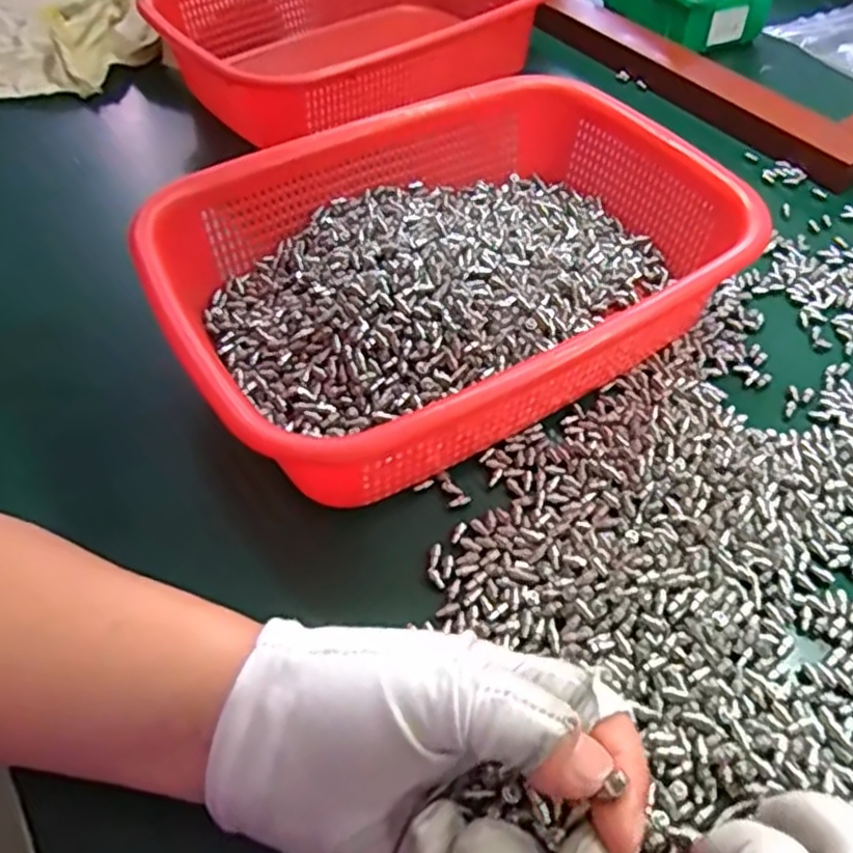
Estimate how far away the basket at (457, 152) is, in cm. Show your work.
Endpoints: (226, 430), (732, 171)
Real size ~ 30.2 cm
Size in pixels = sqrt((732 - 226)**2 + (430 - 171)**2) = 568 px
Focal length ~ 730 px
Depth = focal length * real size / size in pixels = 730 * 30.2 / 568 = 38.8 cm
